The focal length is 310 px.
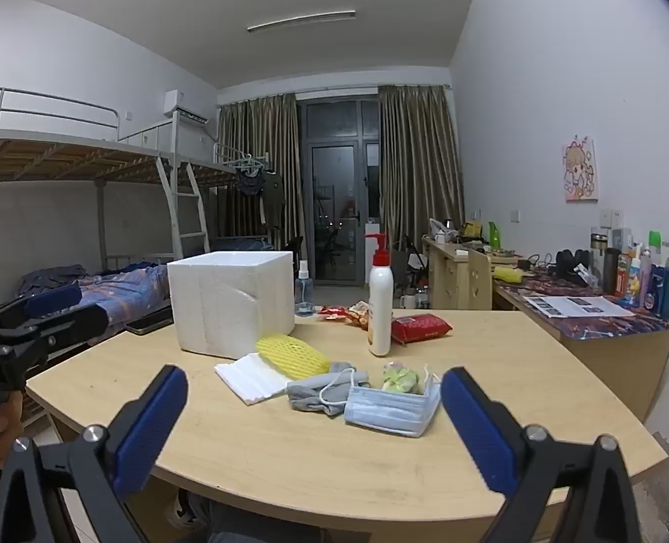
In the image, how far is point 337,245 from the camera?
406.3cm

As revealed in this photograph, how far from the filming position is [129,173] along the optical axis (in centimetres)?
208.3

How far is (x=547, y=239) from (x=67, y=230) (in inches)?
134.35

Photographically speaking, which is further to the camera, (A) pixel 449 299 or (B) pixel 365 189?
(B) pixel 365 189

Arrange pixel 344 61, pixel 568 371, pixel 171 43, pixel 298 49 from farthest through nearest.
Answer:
pixel 344 61 → pixel 298 49 → pixel 171 43 → pixel 568 371

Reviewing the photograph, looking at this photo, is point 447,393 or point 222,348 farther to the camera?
point 222,348

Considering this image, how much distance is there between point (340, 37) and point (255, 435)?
3.759m

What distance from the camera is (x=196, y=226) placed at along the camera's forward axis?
364.6 cm

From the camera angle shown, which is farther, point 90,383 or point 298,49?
point 298,49

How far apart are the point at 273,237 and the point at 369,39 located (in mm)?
2837

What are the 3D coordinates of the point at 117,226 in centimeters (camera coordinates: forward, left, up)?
(234.9, 204.7, 44.9)

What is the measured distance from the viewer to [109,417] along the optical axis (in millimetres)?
267

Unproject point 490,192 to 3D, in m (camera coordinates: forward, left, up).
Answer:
(2.445, -1.426, 0.721)

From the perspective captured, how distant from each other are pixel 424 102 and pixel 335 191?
67.62 inches

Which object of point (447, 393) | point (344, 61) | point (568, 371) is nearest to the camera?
point (447, 393)

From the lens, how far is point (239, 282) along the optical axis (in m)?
0.433

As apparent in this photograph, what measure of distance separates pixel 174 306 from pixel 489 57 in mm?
2825

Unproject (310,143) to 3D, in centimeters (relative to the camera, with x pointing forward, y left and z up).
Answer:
(390.1, 31.1, 175.4)

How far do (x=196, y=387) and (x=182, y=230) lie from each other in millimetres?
3467

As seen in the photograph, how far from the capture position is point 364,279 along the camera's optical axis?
4.053m

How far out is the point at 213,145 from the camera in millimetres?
3842

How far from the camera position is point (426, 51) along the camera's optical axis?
2931 millimetres

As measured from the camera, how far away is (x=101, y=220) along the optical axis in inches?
83.47
